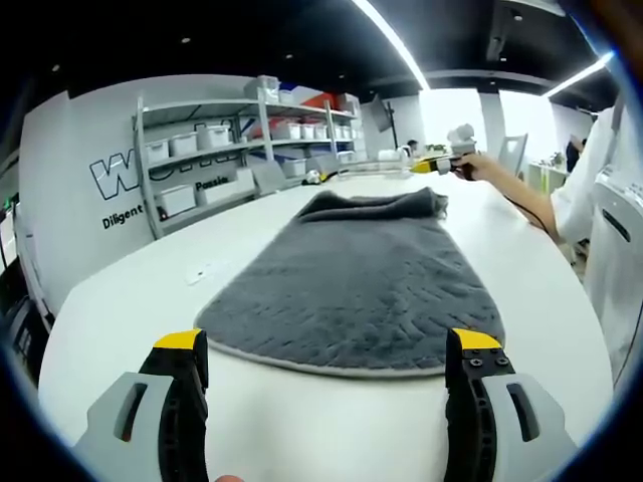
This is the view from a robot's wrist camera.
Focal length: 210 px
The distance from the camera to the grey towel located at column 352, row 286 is 23.9 cm.
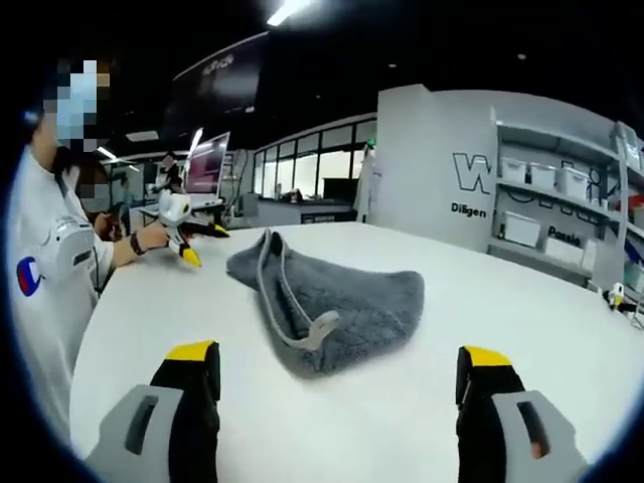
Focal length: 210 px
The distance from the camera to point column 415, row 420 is 13.2 cm.
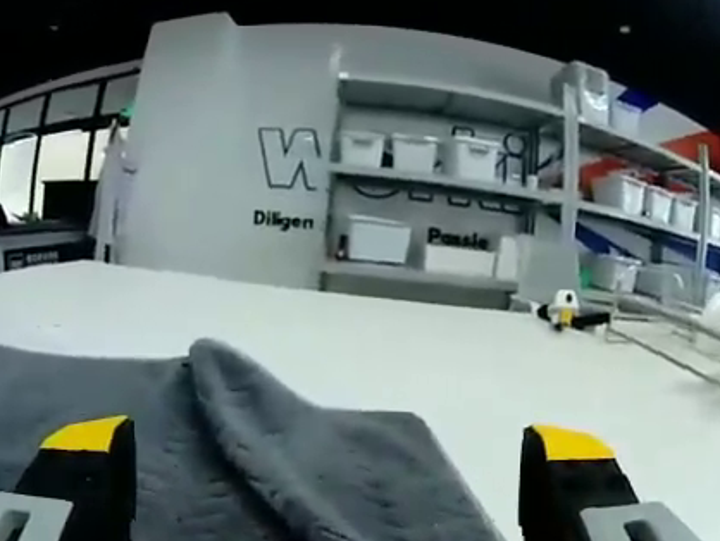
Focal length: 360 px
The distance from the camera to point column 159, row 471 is 20.1 cm.
